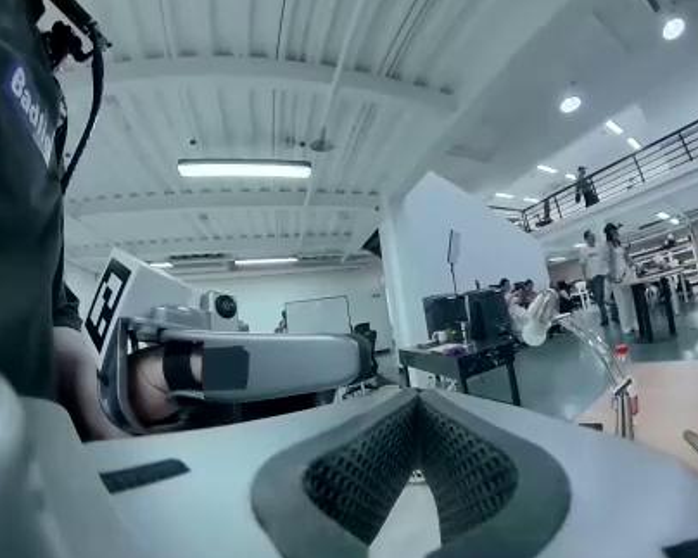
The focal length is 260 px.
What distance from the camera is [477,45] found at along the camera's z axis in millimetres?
1272

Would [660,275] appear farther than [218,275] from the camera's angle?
No

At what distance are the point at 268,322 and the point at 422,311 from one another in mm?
3201

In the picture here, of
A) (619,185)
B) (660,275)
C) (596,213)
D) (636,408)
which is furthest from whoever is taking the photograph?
(596,213)

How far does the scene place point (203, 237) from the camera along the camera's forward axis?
4.64 m

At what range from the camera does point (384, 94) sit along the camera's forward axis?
1645 mm

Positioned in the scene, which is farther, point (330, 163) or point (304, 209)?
point (304, 209)

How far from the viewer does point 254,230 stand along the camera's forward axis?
459.4 cm

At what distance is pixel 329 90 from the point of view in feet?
5.19

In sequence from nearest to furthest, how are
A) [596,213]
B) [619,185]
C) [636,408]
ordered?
[636,408] < [619,185] < [596,213]

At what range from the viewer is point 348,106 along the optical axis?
1972 millimetres

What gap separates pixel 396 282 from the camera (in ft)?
10.48

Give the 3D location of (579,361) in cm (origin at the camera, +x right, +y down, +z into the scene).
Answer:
(251.6, 100.4, 211.3)

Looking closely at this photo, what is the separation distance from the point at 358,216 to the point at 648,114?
6159 millimetres

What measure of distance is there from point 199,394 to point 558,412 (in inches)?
91.36

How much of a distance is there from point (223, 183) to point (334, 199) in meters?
1.39

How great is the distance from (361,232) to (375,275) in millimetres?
1128

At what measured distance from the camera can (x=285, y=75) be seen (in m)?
1.48

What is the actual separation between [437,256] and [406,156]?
146.0 cm

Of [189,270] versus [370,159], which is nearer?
[370,159]

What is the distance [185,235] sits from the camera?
4475 mm

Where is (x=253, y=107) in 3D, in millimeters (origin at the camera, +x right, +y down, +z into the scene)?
(-842, -1345, 1916)

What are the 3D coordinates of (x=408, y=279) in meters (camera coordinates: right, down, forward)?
(0.726, 0.002, 3.159)
